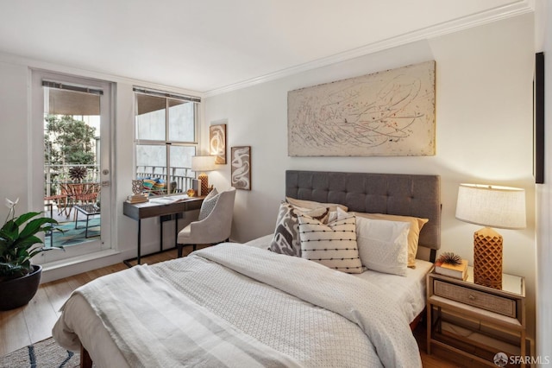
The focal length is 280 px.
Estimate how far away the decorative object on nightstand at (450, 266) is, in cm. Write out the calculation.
Edge pixels: (434, 264), (467, 273)
Physical size ~ 23.9 cm
Size in the image = sqrt((467 - 434)**2 + (273 - 264)**2) = 34 px
Distance = focal length * physical size / size in the image = 280 * 23.9 / 34 = 196.8 cm
